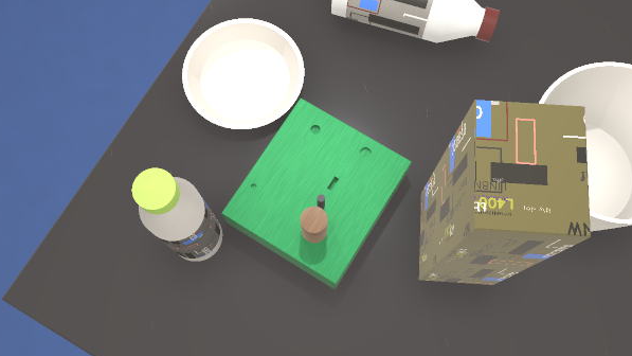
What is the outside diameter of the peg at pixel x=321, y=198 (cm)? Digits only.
0.7
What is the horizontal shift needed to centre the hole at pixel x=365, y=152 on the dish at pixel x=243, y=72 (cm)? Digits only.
14.5
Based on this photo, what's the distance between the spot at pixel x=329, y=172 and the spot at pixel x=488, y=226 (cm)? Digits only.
20.6
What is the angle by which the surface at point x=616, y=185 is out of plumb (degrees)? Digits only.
90
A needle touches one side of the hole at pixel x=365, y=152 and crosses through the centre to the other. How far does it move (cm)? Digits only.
1.0
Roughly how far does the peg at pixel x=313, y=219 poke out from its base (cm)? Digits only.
3.8
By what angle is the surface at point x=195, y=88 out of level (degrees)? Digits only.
53
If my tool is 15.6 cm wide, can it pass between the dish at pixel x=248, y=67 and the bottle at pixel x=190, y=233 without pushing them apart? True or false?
False
